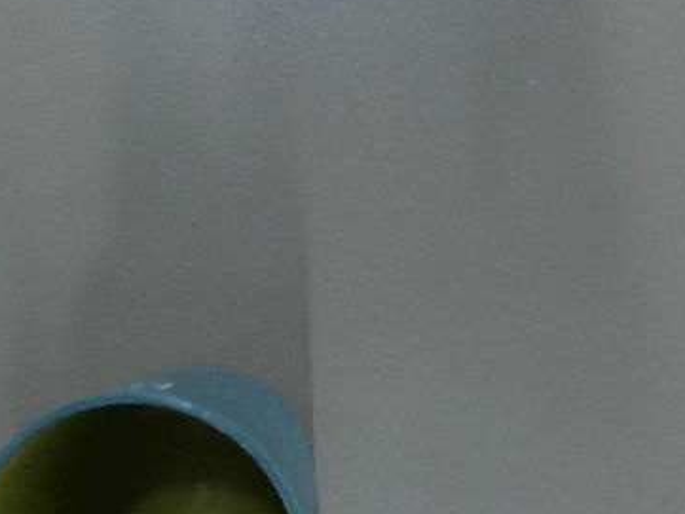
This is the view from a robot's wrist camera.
What's the depth of point (122, 179) in this frame?
295mm, roughly.
Range to point (69, 220)?
Roughly 295mm.
Need depth of point (97, 86) from the camera.
It's roughly 296mm from the lens.
Depth reading at point (627, 494)?
That's 291mm.
Tell me the distance from the viewpoint to point (505, 332).
I'd say 293mm.
How far off is point (386, 454) from whoever took this picture?
292mm.
Please determine how far apart point (627, 494) and point (505, 332) are.
roughly 64mm
Distance from point (69, 220) to point (122, 179)?
Straight line: 23mm.
